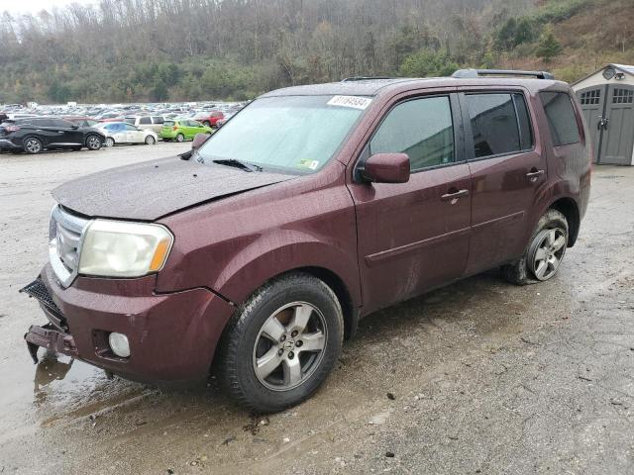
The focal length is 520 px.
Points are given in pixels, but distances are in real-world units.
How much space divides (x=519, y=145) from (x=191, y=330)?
10.1 ft

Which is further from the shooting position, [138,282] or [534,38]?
[534,38]

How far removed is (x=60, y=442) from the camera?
9.17 feet

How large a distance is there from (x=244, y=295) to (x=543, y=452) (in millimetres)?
1710

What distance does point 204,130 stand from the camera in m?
30.1

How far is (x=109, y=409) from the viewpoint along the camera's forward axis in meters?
3.09

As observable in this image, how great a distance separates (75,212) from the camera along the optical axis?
2.79 m

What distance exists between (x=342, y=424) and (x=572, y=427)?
1.24m

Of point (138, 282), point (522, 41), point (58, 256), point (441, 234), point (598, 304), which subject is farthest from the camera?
point (522, 41)

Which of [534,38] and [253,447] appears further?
[534,38]

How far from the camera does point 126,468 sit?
8.45 ft

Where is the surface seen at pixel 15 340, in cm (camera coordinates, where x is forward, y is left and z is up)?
(401, 233, -80)

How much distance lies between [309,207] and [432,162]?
1.13 meters

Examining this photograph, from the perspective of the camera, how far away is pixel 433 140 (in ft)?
11.9

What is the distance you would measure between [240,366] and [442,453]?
1.12 m

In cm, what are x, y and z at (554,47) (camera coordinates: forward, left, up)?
(5759, -2638, 2110)

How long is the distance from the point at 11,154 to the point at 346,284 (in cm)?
2171

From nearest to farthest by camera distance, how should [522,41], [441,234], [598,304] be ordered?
[441,234] → [598,304] → [522,41]

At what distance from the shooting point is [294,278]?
113 inches

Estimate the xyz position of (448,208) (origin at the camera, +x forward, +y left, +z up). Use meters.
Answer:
(3.63, -0.92, 0.20)

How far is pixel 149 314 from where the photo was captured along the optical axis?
94.8 inches

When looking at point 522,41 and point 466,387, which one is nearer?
point 466,387

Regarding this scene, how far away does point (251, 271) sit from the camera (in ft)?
8.67
